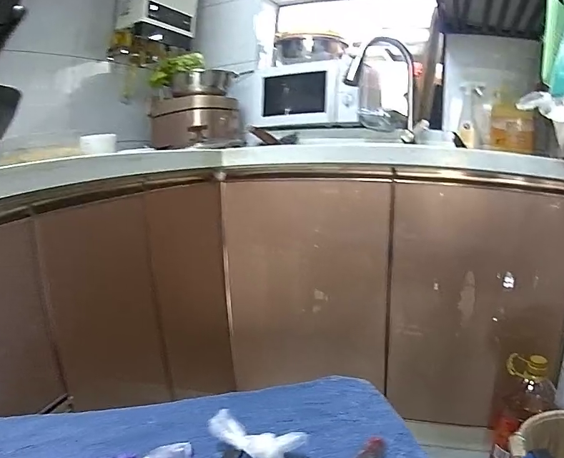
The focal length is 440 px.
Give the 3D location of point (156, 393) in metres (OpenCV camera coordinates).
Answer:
(-0.294, 0.344, 0.904)

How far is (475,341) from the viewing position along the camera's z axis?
966mm

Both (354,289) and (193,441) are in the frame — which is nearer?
(193,441)

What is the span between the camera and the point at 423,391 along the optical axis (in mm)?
1036

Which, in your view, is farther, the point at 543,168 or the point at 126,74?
the point at 126,74

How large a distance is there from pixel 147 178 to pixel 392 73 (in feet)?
3.264

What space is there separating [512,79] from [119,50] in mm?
1380

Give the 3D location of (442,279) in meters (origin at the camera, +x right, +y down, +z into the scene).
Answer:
(0.377, 0.114, 0.980)

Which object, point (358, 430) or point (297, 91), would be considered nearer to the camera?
point (358, 430)

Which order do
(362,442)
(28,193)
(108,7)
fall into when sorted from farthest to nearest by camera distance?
(108,7) > (28,193) > (362,442)

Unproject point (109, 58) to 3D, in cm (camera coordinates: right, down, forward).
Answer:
(-65.0, -64.3, 143.5)

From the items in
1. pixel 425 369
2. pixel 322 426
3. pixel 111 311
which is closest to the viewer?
pixel 322 426

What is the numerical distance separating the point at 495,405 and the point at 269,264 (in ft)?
2.297

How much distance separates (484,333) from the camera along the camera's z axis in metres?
0.955

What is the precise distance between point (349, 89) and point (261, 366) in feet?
3.203

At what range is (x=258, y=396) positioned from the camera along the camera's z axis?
1.794ft

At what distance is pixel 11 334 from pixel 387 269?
81.9 centimetres

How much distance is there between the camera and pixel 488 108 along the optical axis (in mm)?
1342

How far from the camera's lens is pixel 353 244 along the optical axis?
105.4 cm

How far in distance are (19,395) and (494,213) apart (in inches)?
39.55

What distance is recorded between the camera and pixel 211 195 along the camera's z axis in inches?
44.61

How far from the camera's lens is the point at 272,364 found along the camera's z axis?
1.193 metres

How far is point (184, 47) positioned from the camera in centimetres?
165.8
